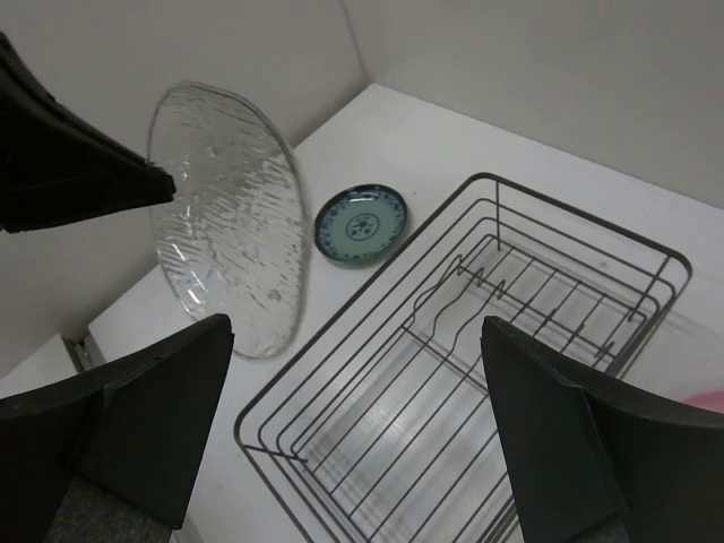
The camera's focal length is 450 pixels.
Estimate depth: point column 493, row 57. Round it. In this image, the depth of point column 493, row 57 is roughly 63 cm.
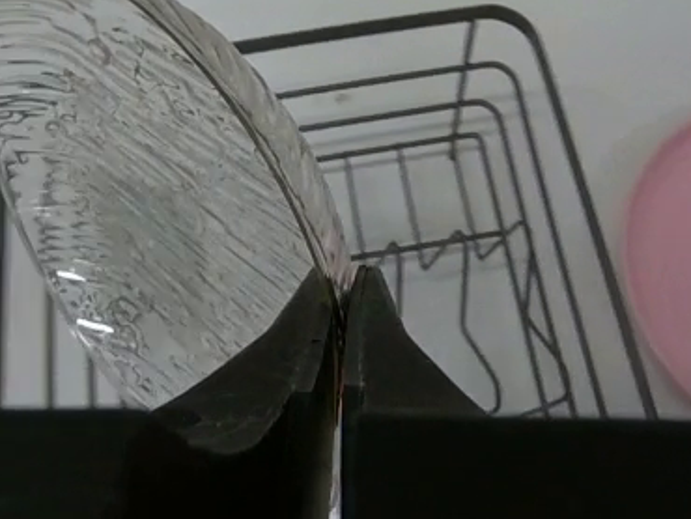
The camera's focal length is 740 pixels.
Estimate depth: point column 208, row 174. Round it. In this image, the depth of point column 208, row 174 is roughly 18 cm.
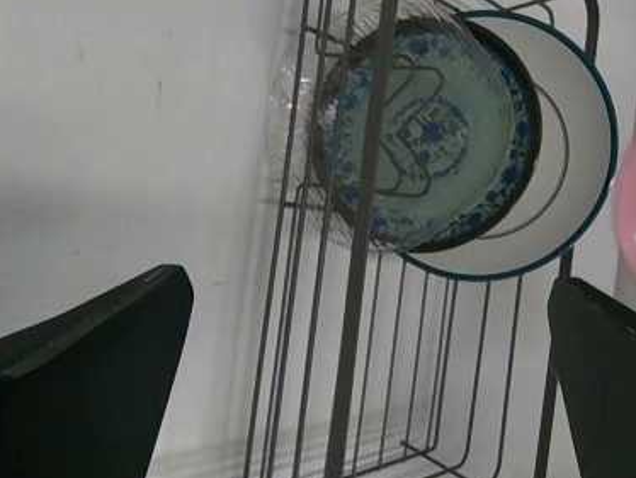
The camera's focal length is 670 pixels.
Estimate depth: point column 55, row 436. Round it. In this image, the depth of point column 55, row 436 is roughly 10 cm.
